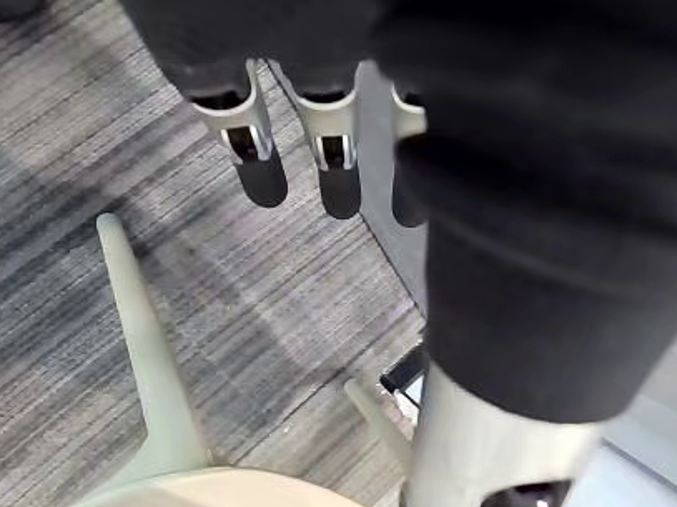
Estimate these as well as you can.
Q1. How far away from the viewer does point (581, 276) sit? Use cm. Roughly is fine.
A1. 5cm

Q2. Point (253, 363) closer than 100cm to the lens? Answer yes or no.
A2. yes

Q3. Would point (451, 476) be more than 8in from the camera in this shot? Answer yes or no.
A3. no

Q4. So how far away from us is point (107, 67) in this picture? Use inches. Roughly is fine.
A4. 22in

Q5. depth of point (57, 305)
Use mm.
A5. 570mm

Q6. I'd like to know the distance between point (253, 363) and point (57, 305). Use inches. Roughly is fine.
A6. 9in

